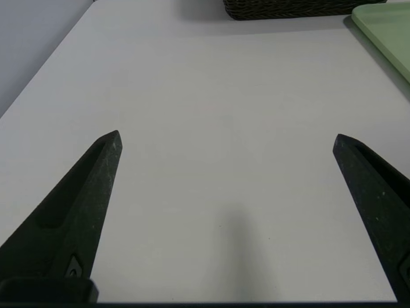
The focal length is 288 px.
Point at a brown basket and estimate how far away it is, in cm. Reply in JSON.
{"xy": [302, 1], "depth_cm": 41.0}
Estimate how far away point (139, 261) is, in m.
0.181
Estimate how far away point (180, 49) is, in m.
0.385
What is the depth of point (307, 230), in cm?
18.7
